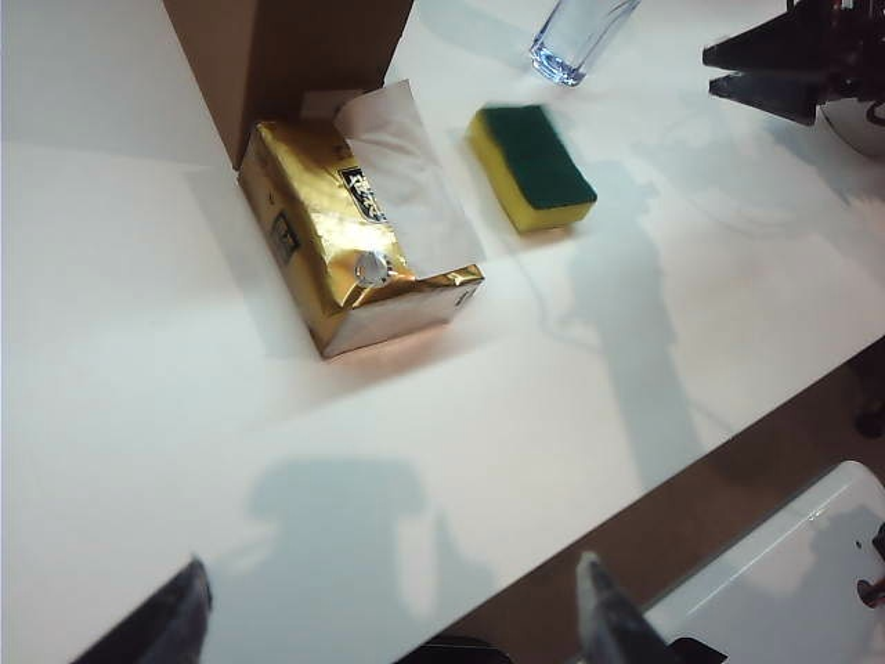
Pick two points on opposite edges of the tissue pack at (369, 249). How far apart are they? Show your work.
Actual size ≈ 14.1 cm
Edge pixels: (307, 121), (409, 331)
Size in the image = √((409 - 307)² + (331 - 121)²) = 233 px
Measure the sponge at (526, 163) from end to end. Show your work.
Actual size ≈ 10.9 cm
Edge pixels: (494, 108), (563, 224)
Size in the image = √((563 - 494)² + (224 - 108)²) = 135 px
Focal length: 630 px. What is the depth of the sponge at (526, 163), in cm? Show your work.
Depth = focal length × actual size / size in the image = 630 × 10.9 / 135 = 50.9 cm
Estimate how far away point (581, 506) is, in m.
0.407
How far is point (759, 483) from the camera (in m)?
0.536
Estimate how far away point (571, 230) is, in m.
0.527
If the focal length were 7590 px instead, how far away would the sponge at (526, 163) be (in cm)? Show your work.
Depth = focal length × actual size / size in the image = 7590 × 10.9 / 135 = 612.8 cm
